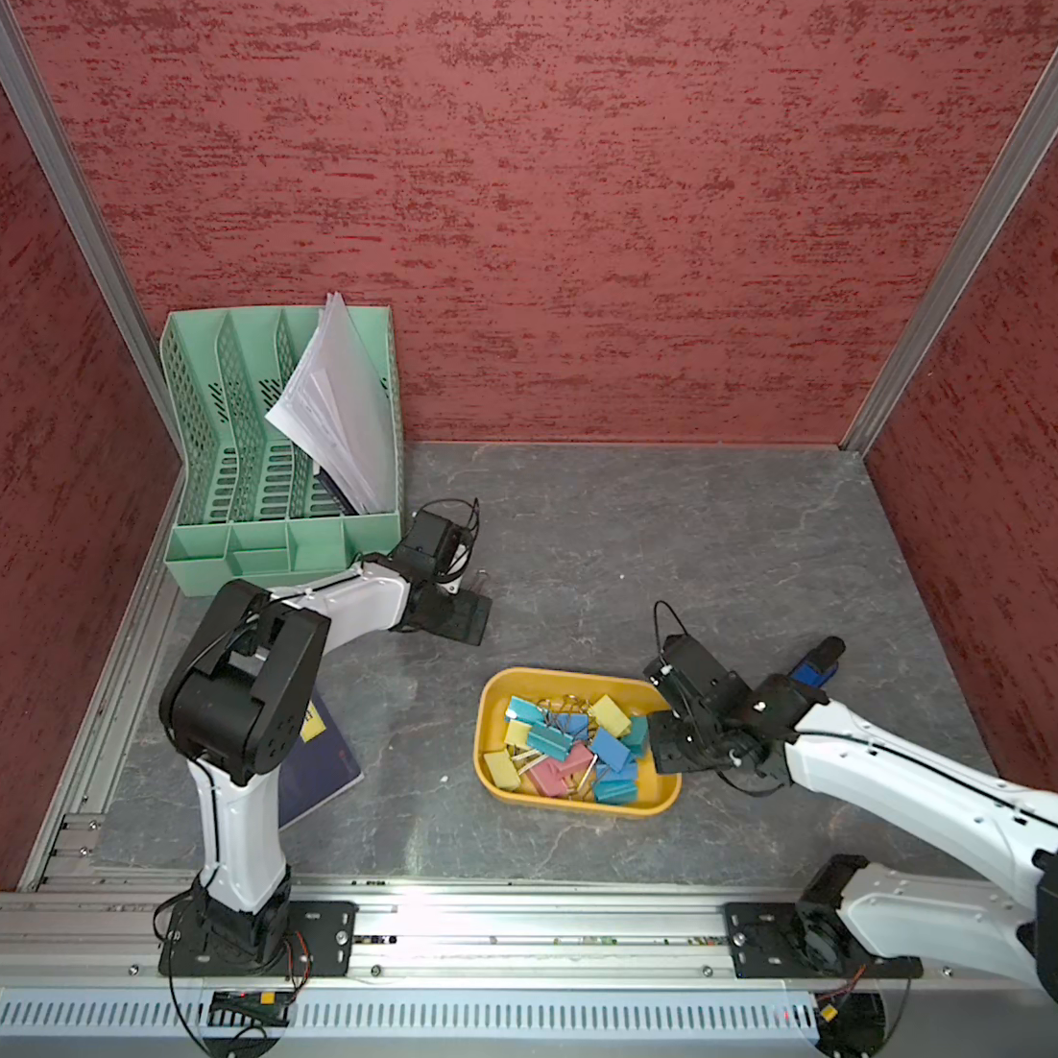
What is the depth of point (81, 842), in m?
0.841
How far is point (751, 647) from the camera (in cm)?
99.4
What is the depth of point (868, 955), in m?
0.634
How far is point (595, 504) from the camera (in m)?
1.155
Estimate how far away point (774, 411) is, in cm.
121.3
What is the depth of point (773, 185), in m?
0.908
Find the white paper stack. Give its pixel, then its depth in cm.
(339, 407), 96.1 cm
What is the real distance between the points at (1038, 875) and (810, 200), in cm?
80.9
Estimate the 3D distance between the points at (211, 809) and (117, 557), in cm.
61.1
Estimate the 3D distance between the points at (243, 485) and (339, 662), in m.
0.334
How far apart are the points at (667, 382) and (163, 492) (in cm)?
88.4
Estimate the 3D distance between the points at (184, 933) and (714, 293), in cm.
106.1
